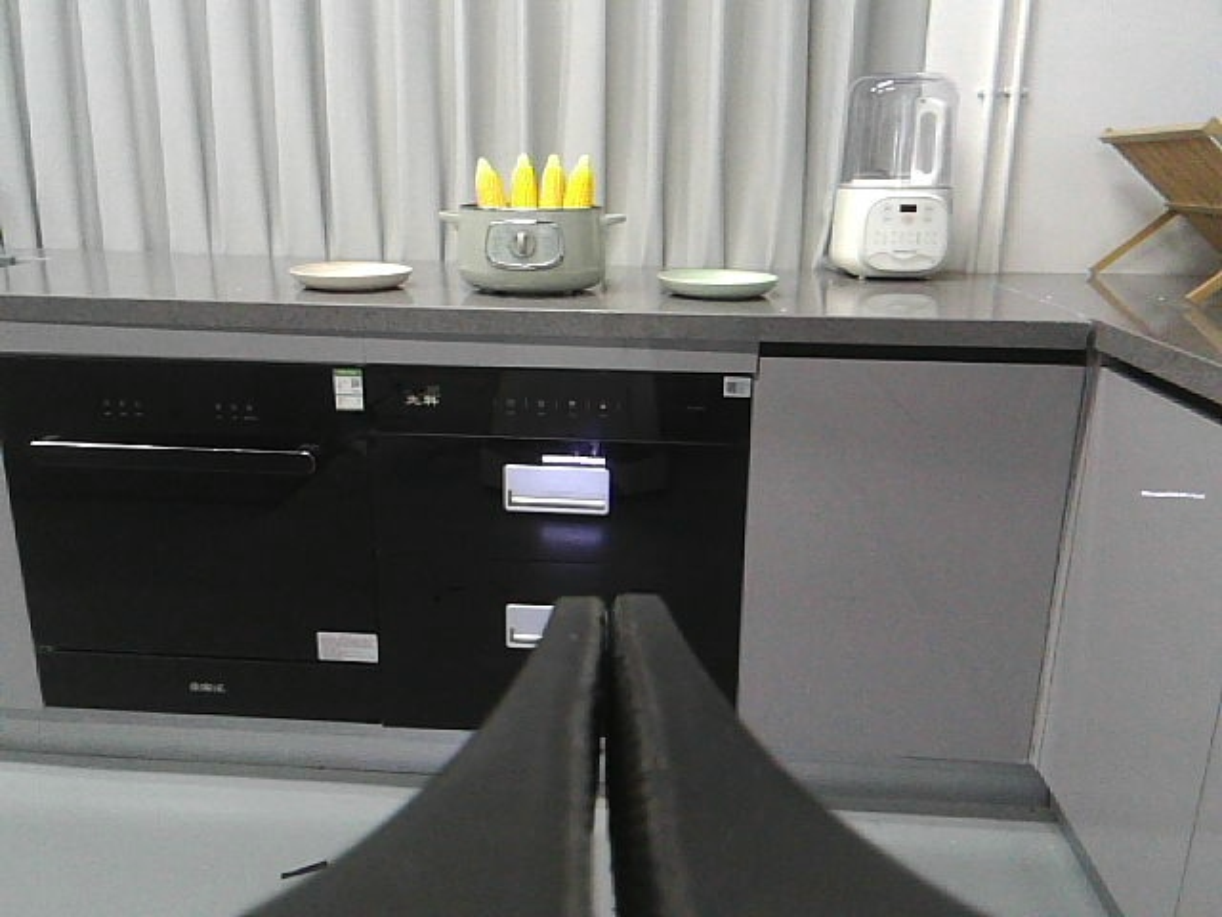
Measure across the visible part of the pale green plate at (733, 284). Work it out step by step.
Actual size ≈ 18.1 cm
Opposite edges: (661, 284), (776, 284)
Size in pixels = 776 - 661 = 115 px
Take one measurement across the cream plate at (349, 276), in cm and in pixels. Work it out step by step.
Actual size ≈ 18.2 cm
Opposite edges: (293, 276), (409, 276)
Size in pixels = 409 - 293 = 116 px
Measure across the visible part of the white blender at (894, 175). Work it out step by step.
Actual size ≈ 21.4 cm
Opposite edges: (840, 172), (949, 179)
Size in pixels = √((949 - 840)² + (179 - 172)²) = 109 px
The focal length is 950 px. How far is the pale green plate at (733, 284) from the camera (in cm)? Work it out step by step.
Depth = focal length · actual size / size in pixels = 950 · 18.1 / 115 = 149.5 cm
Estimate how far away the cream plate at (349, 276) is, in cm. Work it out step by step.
Depth = focal length · actual size / size in pixels = 950 · 18.2 / 116 = 149.1 cm
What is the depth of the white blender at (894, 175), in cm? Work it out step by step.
Depth = focal length · actual size / size in pixels = 950 · 21.4 / 109 = 186.5 cm
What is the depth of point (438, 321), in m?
1.398
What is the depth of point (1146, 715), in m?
1.176
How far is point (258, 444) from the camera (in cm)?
147.8
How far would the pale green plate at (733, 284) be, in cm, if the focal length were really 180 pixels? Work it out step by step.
Depth = focal length · actual size / size in pixels = 180 · 18.1 / 115 = 28.3 cm
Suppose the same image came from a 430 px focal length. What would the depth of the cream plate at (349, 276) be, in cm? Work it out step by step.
Depth = focal length · actual size / size in pixels = 430 · 18.2 / 116 = 67.5 cm
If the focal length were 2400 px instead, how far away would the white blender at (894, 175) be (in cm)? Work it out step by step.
Depth = focal length · actual size / size in pixels = 2400 · 21.4 / 109 = 471.2 cm
